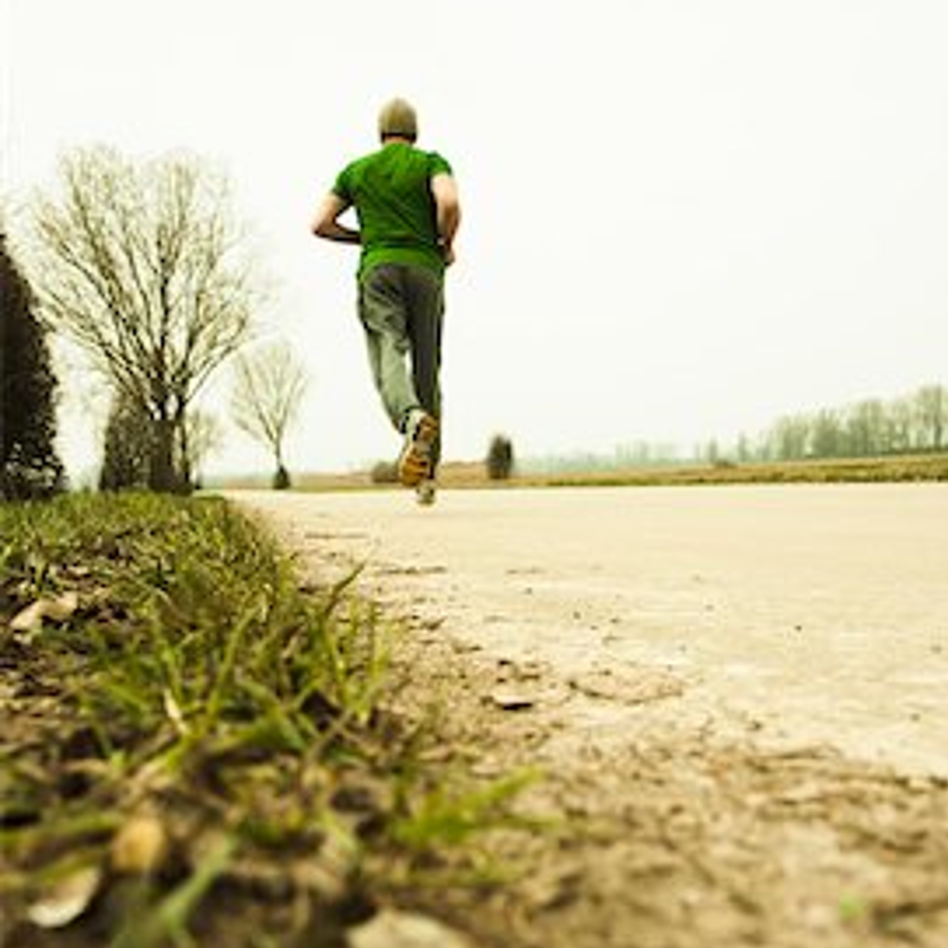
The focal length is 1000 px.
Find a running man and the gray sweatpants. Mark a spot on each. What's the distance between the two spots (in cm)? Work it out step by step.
Running man: pixel (400, 278), depth ≈ 439.1 cm
Gray sweatpants: pixel (404, 337), depth ≈ 440.4 cm
Offset across the image ≈ 25.7 cm
Depth offset = 440.4 - 439.1 = 1.3 cm
Straight-line distance = sqrt(offset across the image^2 + depth offset^2) = sqrt(25.7^2 + 1.3^2) = 25.7 cm
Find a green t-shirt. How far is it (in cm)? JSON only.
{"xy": [393, 204], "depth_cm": 433.9}
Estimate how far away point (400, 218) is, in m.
4.355
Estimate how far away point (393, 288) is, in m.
4.402
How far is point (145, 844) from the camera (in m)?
1.237
